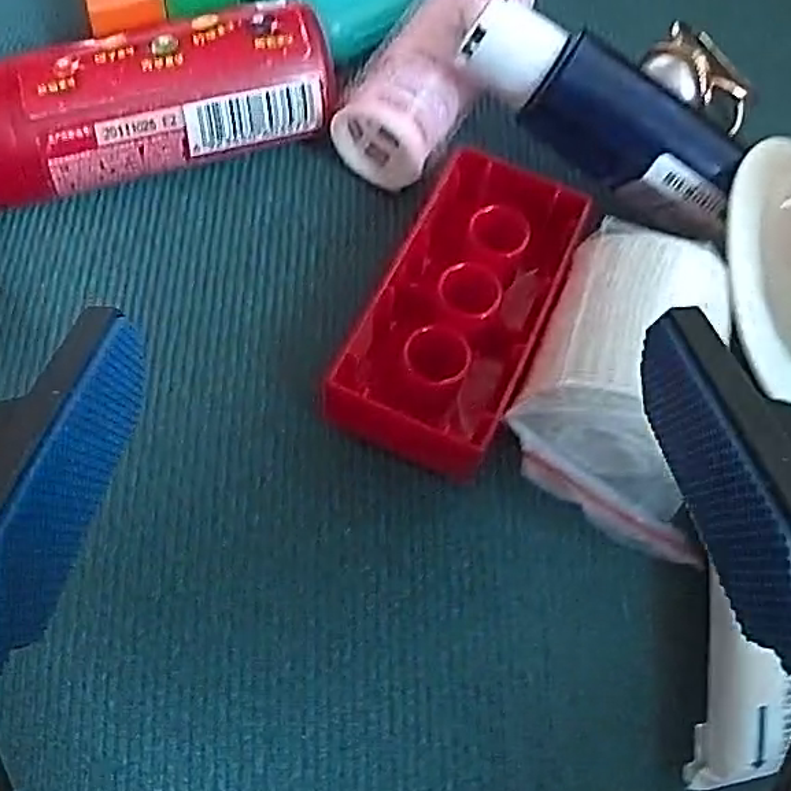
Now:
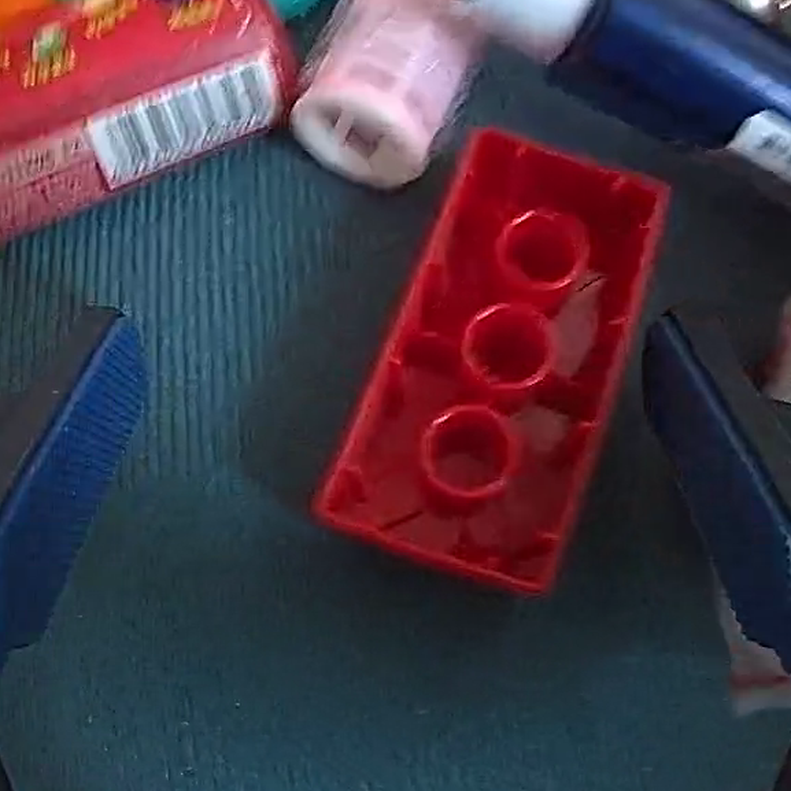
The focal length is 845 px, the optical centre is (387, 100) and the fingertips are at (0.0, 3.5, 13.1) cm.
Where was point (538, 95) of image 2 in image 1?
[509, 131]
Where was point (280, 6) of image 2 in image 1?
[332, 49]
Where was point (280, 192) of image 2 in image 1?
[312, 183]
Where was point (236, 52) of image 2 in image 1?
[297, 73]
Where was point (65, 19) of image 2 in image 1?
[176, 31]
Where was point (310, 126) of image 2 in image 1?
[342, 134]
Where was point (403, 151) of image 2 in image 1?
[407, 159]
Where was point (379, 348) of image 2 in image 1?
[374, 290]
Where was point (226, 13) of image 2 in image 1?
[295, 44]
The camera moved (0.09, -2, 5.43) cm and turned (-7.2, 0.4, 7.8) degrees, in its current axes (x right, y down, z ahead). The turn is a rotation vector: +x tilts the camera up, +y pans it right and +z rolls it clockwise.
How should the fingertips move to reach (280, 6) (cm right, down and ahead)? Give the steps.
In image 1: (332, 49)
Lens distortion: small
With the camera's turn undone = (332, 49) rotated by (7.2, -0.4, -7.8) degrees = (311, -50)
Parallax in y = -50 − 6 = -56 px
Pixels from centre = -50 − 100 = -150 px
Depth = (focal length × move down − pixels from centre × move ahead) / parallax = (845 × (-2) − (-150) × 5.43) / (-56) = (-1690 − (-814.5)) / (-56) = -875.5 / (-56) = 15.6 cm
Right of the camera = (x − centre x) × depth / focal length = (280 − 387) × 15.6 / 845 = -2.0 cm
Down from the camera = (y − centre y) × depth / focal length = (6 − 100) × 15.6 / 845 = -1.7 cm
From the fingertips = (right, down, depth) − fingertips = (-2.0, -1.7, 15.6) − (0.0, 3.5, 13.1) = (-2.0, -5.2, 2.5) cm
Between the fingers? no
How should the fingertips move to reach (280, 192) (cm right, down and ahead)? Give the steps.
In image 1: (312, 183)
Lens distortion: small
With the camera's turn undone = (312, 183) rotated by (7.2, -0.4, -7.8) degrees = (311, 87)
Parallax in y = 87 − 192 = -105 px
Pixels from centre = 87 − 100 = -13 px
Depth = (focal length × move down − pixels from centre × move ahead) / parallax = (845 × (-2) − (-13) × 5.43) / (-105) = (-1690 − (-70.59)) / (-105) = -1619.41 / (-105) = 15.4 cm
Right of the camera = (x − centre x) × depth / focal length = (280 − 387) × 15.4 / 845 = -2.0 cm
Down from the camera = (y − centre y) × depth / focal length = (192 − 100) × 15.4 / 845 = 1.7 cm
From the fingertips = (right, down, depth) − fingertips = (-2.0, 1.7, 15.4) − (0.0, 3.5, 13.1) = (-2.0, -1.8, 2.3) cm
Between the fingers? no
